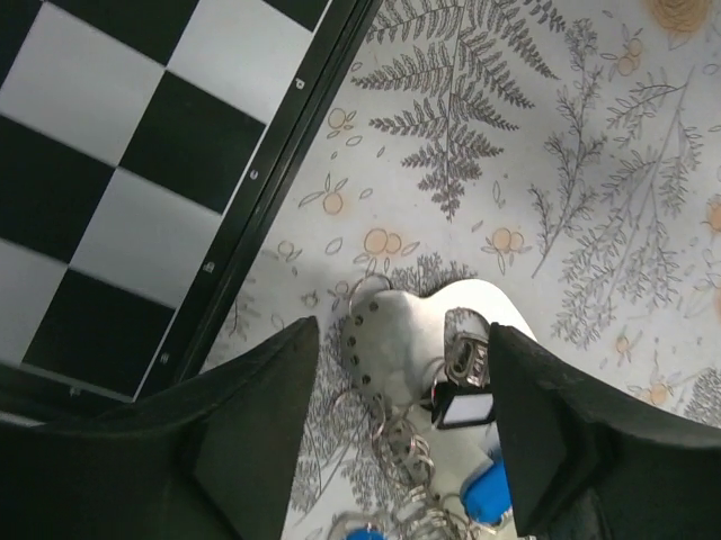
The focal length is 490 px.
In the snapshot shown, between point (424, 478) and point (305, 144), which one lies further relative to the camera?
point (424, 478)

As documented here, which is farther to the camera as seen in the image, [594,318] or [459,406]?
[594,318]

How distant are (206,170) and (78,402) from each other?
89 millimetres

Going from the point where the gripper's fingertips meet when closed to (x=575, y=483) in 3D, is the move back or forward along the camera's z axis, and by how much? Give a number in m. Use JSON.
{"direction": "back", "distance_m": 0.078}

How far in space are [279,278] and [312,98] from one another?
2.80 inches

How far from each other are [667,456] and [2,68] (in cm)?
19.1

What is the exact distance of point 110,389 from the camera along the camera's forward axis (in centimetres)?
17.2

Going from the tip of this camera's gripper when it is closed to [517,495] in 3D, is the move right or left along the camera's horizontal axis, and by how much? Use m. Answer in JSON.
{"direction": "right", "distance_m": 0.024}

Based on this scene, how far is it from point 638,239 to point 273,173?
18.6 cm

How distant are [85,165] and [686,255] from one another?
278 millimetres

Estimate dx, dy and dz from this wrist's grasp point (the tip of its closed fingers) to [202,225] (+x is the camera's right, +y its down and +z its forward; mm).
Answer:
(-66, -36, 24)

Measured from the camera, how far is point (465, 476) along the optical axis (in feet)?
0.76

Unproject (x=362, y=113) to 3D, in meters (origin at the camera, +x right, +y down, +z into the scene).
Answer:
(0.001, -0.064, 0.199)

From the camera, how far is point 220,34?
16.5cm

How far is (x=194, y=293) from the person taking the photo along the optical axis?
175 mm

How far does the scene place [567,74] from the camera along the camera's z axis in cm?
21.6

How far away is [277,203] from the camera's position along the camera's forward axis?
0.584 feet

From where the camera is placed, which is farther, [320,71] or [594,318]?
[594,318]

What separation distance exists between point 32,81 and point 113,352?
3.46 inches

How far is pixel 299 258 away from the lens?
0.20m

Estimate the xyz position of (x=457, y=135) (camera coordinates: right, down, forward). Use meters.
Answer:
(0.043, -0.059, 0.209)

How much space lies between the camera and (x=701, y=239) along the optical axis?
0.808 feet

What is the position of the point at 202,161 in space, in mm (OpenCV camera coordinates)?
(-53, -37, 169)

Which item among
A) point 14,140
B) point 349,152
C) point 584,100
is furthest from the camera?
point 584,100

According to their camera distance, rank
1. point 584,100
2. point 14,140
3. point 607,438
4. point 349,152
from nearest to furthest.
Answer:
1. point 607,438
2. point 14,140
3. point 349,152
4. point 584,100

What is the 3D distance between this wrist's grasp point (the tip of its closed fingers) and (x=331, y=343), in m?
0.07

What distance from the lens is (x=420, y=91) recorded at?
203 mm
